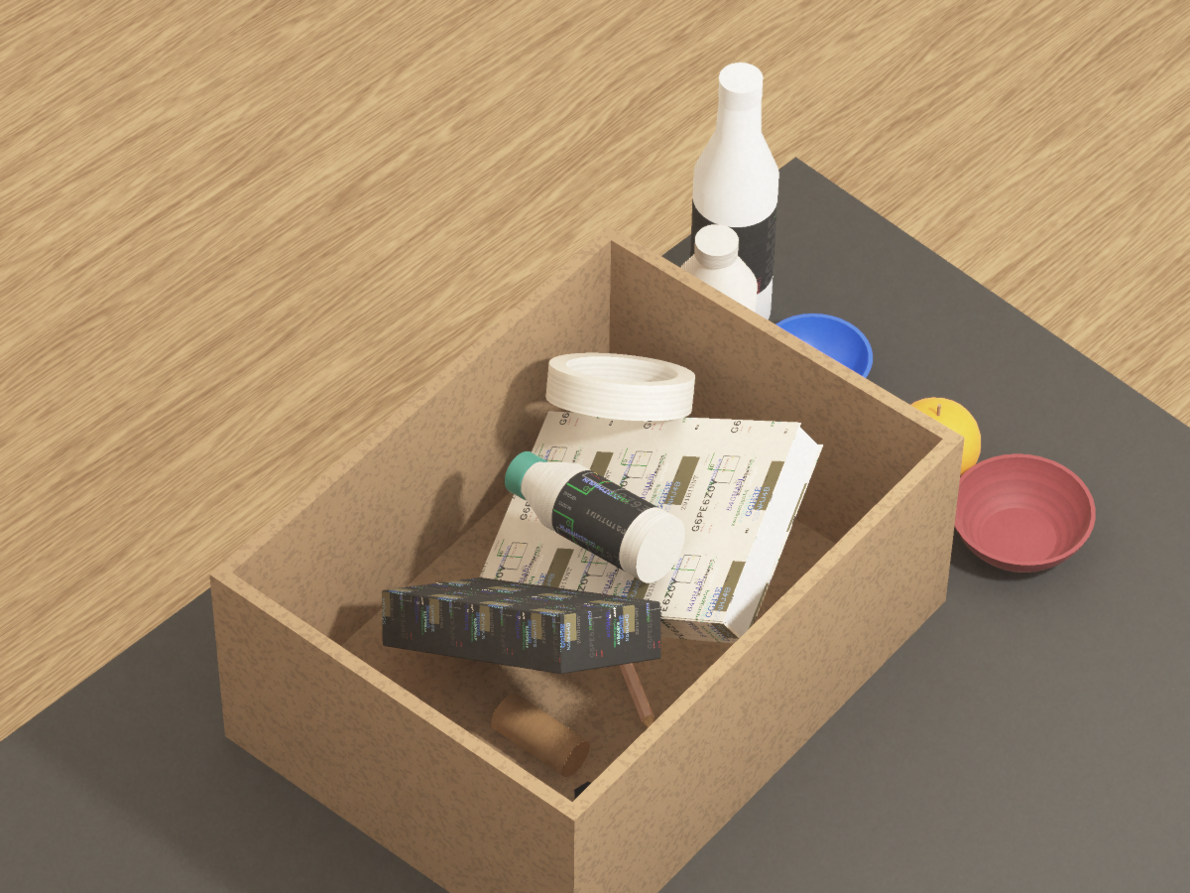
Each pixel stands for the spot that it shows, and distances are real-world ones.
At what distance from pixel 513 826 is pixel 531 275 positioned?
69.30 inches

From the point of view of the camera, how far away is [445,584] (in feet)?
9.069

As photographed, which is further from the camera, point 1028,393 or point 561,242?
point 561,242

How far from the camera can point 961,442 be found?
2708 millimetres

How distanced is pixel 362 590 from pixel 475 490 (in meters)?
0.117

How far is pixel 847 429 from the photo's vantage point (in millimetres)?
2773

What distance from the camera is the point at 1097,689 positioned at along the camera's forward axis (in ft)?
9.148

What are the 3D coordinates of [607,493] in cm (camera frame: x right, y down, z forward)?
(0.8, 3.1, 269.9)

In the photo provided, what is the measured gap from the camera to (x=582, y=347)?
2.871 metres

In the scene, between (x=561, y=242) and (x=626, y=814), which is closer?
(x=626, y=814)

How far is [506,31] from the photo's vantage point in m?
4.511

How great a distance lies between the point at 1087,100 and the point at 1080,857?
1.876m

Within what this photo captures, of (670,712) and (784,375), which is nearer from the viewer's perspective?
(670,712)

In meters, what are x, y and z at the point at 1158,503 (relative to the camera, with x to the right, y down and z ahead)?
(0.394, 0.040, 2.896)

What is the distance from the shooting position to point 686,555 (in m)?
2.706

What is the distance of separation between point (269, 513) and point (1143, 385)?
2.918 ft

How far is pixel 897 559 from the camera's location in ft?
8.932
